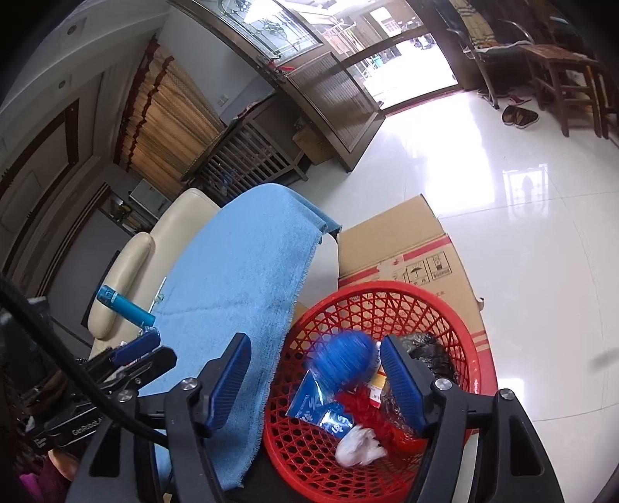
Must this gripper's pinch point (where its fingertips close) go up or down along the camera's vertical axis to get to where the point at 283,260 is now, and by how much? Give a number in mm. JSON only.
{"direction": "up", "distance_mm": 54}

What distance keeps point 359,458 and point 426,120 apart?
2105 mm

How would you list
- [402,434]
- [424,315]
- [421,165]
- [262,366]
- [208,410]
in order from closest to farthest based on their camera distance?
[208,410] < [402,434] < [424,315] < [262,366] < [421,165]

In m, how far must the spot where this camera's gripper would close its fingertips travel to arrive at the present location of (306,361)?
0.188

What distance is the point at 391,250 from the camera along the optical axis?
448 millimetres

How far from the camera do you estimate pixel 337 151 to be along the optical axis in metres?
1.580

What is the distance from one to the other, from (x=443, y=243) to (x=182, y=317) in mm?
561

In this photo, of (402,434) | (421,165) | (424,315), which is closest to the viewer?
(402,434)

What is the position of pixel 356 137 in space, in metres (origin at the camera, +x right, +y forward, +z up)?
(0.358, 1.709, 1.110)

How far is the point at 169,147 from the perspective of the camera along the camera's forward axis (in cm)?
288.0

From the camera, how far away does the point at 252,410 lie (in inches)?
9.25

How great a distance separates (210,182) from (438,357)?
295.6 centimetres

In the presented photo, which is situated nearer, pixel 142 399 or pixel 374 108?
pixel 142 399

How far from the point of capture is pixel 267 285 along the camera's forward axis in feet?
1.003

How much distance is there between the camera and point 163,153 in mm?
3000

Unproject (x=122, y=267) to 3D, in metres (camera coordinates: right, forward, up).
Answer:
(-0.817, 0.780, 0.022)

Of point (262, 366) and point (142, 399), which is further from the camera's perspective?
point (262, 366)

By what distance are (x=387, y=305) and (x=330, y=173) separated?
188.5cm

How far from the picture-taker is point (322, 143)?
197.6cm

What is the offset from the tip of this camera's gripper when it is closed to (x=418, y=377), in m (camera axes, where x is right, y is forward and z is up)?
(0.039, -0.050, -0.004)

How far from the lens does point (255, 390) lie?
0.245 meters

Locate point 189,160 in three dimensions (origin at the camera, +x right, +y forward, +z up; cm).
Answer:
(-195.7, 308.5, 177.2)

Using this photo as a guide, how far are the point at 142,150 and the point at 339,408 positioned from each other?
4.722 meters

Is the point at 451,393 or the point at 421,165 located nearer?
the point at 451,393

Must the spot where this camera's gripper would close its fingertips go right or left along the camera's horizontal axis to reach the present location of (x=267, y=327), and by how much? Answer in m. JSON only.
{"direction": "left", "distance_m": 0.054}

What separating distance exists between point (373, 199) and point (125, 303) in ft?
4.383

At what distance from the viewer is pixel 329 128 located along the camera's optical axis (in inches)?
59.12
